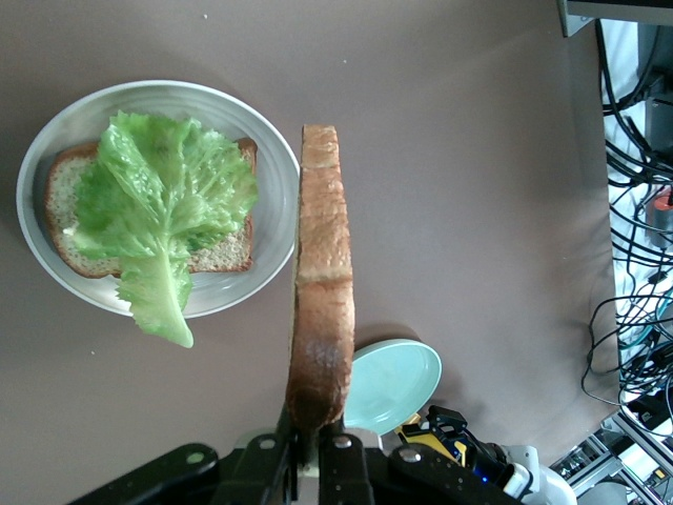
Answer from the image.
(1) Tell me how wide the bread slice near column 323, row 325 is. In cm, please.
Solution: 1.7 centimeters
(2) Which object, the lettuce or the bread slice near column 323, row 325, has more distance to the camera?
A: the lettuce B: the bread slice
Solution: A
